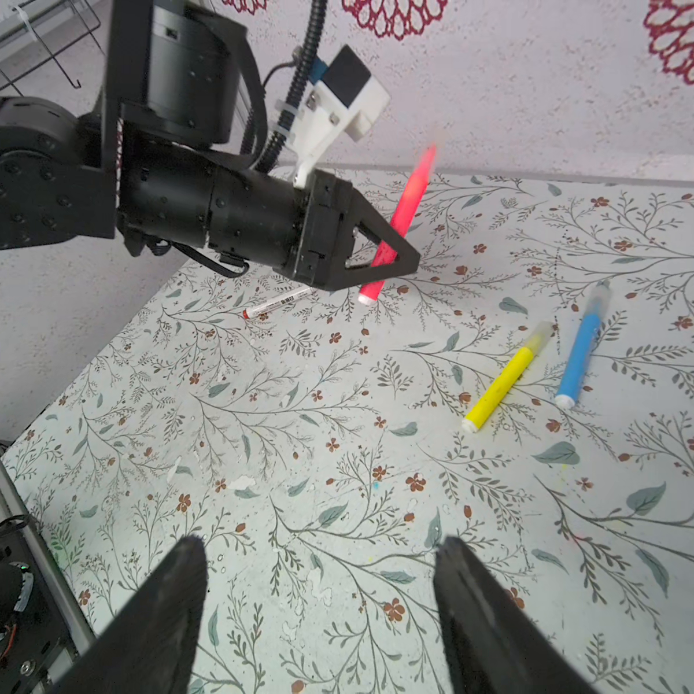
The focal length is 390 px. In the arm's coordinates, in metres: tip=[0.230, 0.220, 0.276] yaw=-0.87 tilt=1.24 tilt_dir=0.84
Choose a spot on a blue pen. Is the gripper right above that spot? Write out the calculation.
Blue pen: at (565, 398)
Spot straight below the gripper: (452, 662)
Error right in the picture ≈ 0.138 m
Error up in the picture ≈ 0.165 m
Picture right, in the arm's axes = (cos(yaw), sin(yaw)) = (cos(-0.87), sin(-0.87)) = (0.645, -0.764)
Picture up, in the arm's axes = (-sin(yaw), cos(yaw)) = (0.764, 0.645)
Move = error right × picture right + error up × picture up = 0.138 × (0.645, -0.764) + 0.165 × (0.764, 0.645) = (0.215, 0.001) m
Target = tip + move = (0.230, 0.220) + (0.215, 0.001) = (0.445, 0.221) m
Distance to move = √(0.215² + 0.001²) = 0.215 m
Lined up (within 0.02 m)? 0.215 ≥ 0.02, so no
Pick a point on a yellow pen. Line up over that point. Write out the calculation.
Yellow pen: at (473, 423)
Spot straight below the gripper: (452, 662)
Error right in the picture ≈ 0.057 m
Error up in the picture ≈ 0.160 m
Picture right, in the arm's axes = (cos(yaw), sin(yaw)) = (cos(-0.87), sin(-0.87)) = (0.645, -0.764)
Picture up, in the arm's axes = (-sin(yaw), cos(yaw)) = (0.764, 0.645)
Move = error right × picture right + error up × picture up = 0.057 × (0.645, -0.764) + 0.160 × (0.764, 0.645) = (0.159, 0.060) m
Target = tip + move = (0.230, 0.220) + (0.159, 0.060) = (0.389, 0.280) m
Distance to move = √(0.159² + 0.060²) = 0.170 m
Lined up already (within 0.02 m)? 0.170 ≥ 0.02, so no
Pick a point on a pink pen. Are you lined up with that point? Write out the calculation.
Pink pen: at (419, 179)
Spot straight below the gripper: (452, 662)
Error right in the picture ≈ 0.059 m, ignoring height (the point only appears left of the landing spot because of the viewpoint)
Error up in the picture ≈ 0.253 m
Picture right, in the arm's axes = (cos(yaw), sin(yaw)) = (cos(-0.87), sin(-0.87)) = (0.645, -0.764)
Picture up, in the arm's axes = (-sin(yaw), cos(yaw)) = (0.764, 0.645)
Move = error right × picture right + error up × picture up = 0.059 × (0.645, -0.764) + 0.253 × (0.764, 0.645) = (0.231, 0.118) m
Target = tip + move = (0.230, 0.220) + (0.231, 0.118) = (0.461, 0.338) m
Distance to move = √(0.231² + 0.118²) = 0.259 m
Lined up (within 0.02 m)? 0.259 ≥ 0.02, so no
